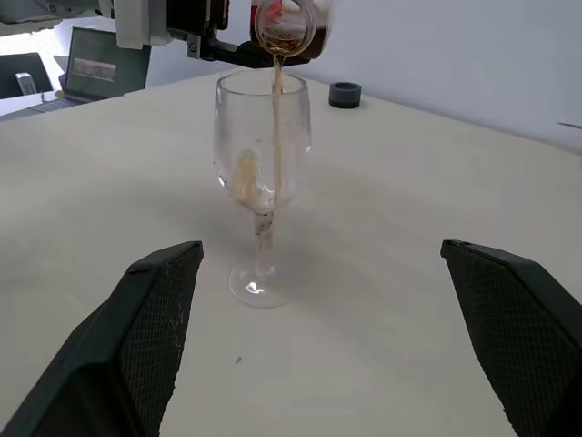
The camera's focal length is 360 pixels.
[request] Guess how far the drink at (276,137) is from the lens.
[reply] Around 22 centimeters
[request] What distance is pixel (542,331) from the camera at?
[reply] Around 6 centimeters
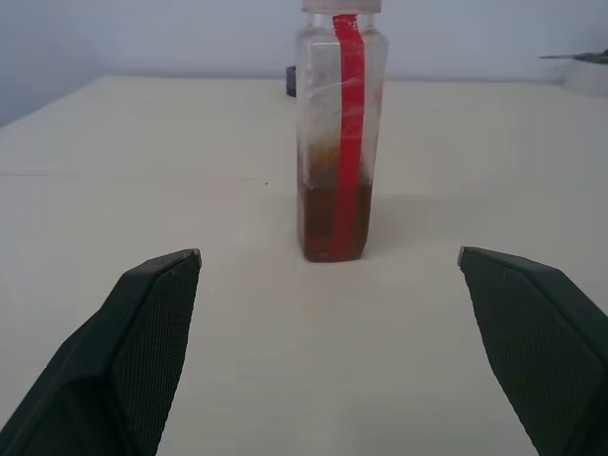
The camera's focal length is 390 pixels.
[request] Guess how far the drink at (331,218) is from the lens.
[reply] Around 23 centimeters
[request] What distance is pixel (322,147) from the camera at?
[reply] Around 21 centimeters
